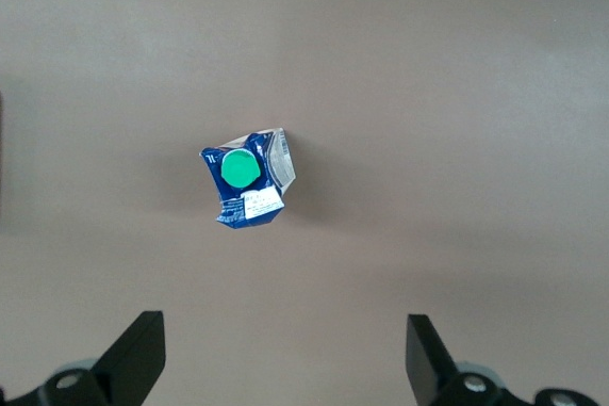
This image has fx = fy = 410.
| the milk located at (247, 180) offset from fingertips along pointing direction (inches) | 8.0 |
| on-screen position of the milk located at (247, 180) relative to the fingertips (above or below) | above |
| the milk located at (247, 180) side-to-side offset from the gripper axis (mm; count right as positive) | -48 |
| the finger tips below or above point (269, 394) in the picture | above |
